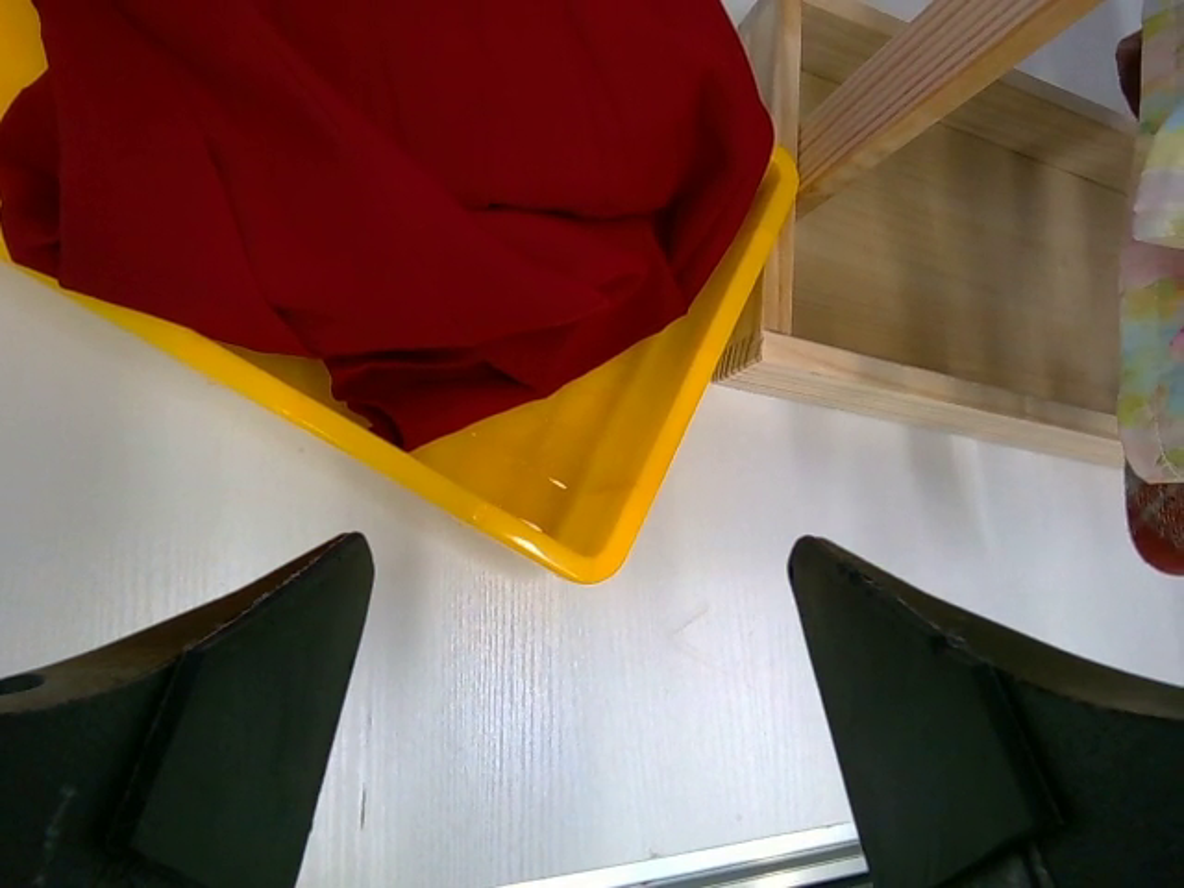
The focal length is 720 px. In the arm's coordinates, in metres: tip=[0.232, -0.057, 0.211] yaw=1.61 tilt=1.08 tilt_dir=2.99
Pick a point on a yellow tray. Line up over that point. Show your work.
Yellow tray: at (557, 476)
Where the gripper would land: (441, 565)
Error right in the picture ≈ 0.055 m
Error up in the picture ≈ 0.045 m
Picture right, in the arm's axes = (cos(yaw), sin(yaw)) = (cos(1.61), sin(1.61)) = (-0.039, 0.999)
Picture up, in the arm's axes = (-sin(yaw), cos(yaw)) = (-0.999, -0.039)
Move = error right × picture right + error up × picture up = 0.055 × (-0.039, 0.999) + 0.045 × (-0.999, -0.039) = (-0.047, 0.053) m
Goal = tip + move = (0.232, -0.057) + (-0.047, 0.053) = (0.185, -0.004) m
Distance to move = √((-0.047)² + 0.053²) = 0.071 m
Lined up already (within 0.02 m)? 0.071 ≥ 0.02, so no
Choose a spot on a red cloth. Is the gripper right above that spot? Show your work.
Red cloth: at (278, 221)
Where the gripper would land: (441, 565)
Error right in the picture ≈ -0.074 m
Error up in the picture ≈ 0.110 m
Picture right, in the arm's axes = (cos(yaw), sin(yaw)) = (cos(1.61), sin(1.61)) = (-0.039, 0.999)
Picture up, in the arm's axes = (-sin(yaw), cos(yaw)) = (-0.999, -0.039)
Move = error right × picture right + error up × picture up = -0.074 × (-0.039, 0.999) + 0.110 × (-0.999, -0.039) = (-0.107, -0.078) m
Goal = tip + move = (0.232, -0.057) + (-0.107, -0.078) = (0.125, -0.135) m
Distance to move = √((-0.107)² + (-0.078)²) = 0.132 m
Lined up (within 0.02 m)? 0.132 ≥ 0.02, so no
